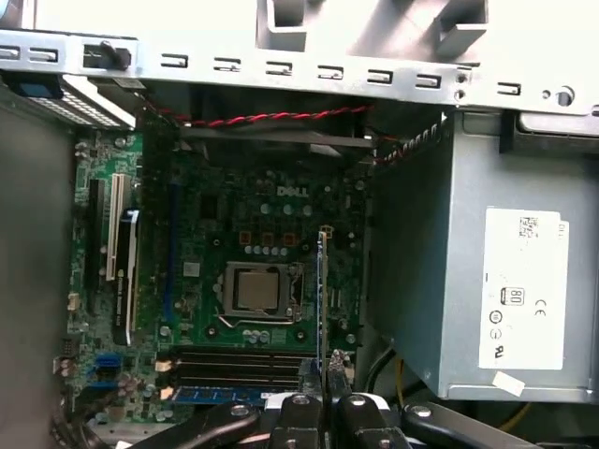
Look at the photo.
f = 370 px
Pick the farther one: the green motherboard at pixel (270, 225) or the surface at (277, 141).
=> green motherboard at pixel (270, 225)
Is the surface at (162, 413) located more distant from the camera compared to the surface at (61, 80)?
=> yes
How much extra depth does the surface at (213, 292) have over the surface at (293, 110) (centimetres)? A rough figure will do.
=> 14
Okay, the surface at (350, 41) versus the surface at (265, 142): which one's closer to the camera?
=> surface at (265, 142)
How much is the distance from the surface at (293, 110) to the green motherboard at pixel (270, 225) (centimetres)? A rough figure will do.
=> 15
Between the surface at (350, 41) and the surface at (61, 80), how far is it (centimetres)? A rough figure will do.
=> 24
